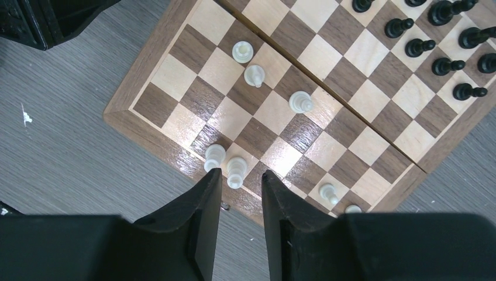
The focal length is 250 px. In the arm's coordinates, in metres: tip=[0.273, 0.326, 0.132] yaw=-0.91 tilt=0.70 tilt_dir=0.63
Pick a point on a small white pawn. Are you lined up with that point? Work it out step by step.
Small white pawn: at (236, 164)
Going straight down, the gripper lands at: (238, 145)
Offset right in the picture: about -0.002 m
Offset up in the picture: about -0.016 m
Picture right, in the arm's axes = (cos(yaw), sin(yaw)) = (cos(-0.91), sin(-0.91)) = (0.614, -0.790)
Picture up, in the arm's axes = (-sin(yaw), cos(yaw)) = (0.790, 0.614)
Move = offset right * picture right + offset up * picture up = -0.002 * (0.614, -0.790) + (-0.016) * (0.790, 0.614) = (-0.014, -0.008) m
New position = tip + move = (0.273, 0.326) + (-0.014, -0.008) = (0.259, 0.318) m
Length of the move = sqrt((-0.014)^2 + (-0.008)^2) = 0.016 m
Lined up (within 0.02 m)? 0.016 < 0.02, so yes
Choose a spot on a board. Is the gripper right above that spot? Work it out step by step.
Board: at (185, 105)
Going straight down, the gripper lands at: (238, 145)
Offset right in the picture: about -0.048 m
Offset up in the picture: about 0.037 m
Picture right, in the arm's axes = (cos(yaw), sin(yaw)) = (cos(-0.91), sin(-0.91)) = (0.614, -0.790)
Picture up, in the arm's axes = (-sin(yaw), cos(yaw)) = (0.790, 0.614)
Move = offset right * picture right + offset up * picture up = -0.048 * (0.614, -0.790) + 0.037 * (0.790, 0.614) = (0.000, 0.061) m
New position = tip + move = (0.273, 0.326) + (0.000, 0.061) = (0.273, 0.387) m
Length of the move = sqrt(0.000^2 + 0.061^2) = 0.061 m
Lined up (within 0.02 m)? 0.061 >= 0.02, so no
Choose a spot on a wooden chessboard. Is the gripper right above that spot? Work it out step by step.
Wooden chessboard: at (336, 43)
Going straight down, the gripper lands at: (238, 145)
Offset right in the picture: about 0.085 m
Offset up in the picture: about 0.091 m
Picture right, in the arm's axes = (cos(yaw), sin(yaw)) = (cos(-0.91), sin(-0.91)) = (0.614, -0.790)
Picture up, in the arm's axes = (-sin(yaw), cos(yaw)) = (0.790, 0.614)
Move = offset right * picture right + offset up * picture up = 0.085 * (0.614, -0.790) + 0.091 * (0.790, 0.614) = (0.124, -0.011) m
New position = tip + move = (0.273, 0.326) + (0.124, -0.011) = (0.397, 0.315) m
Length of the move = sqrt(0.124^2 + (-0.011)^2) = 0.124 m
Lined up (within 0.02 m)? 0.124 >= 0.02, so no
